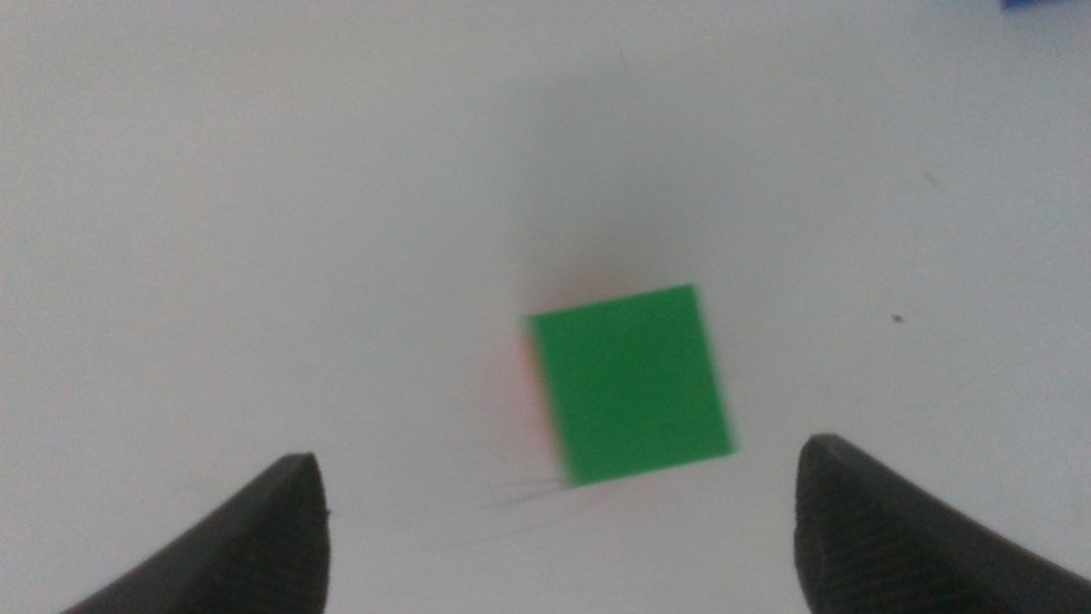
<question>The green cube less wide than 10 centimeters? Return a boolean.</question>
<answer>true</answer>
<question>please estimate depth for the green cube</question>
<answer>20.0 centimeters</answer>
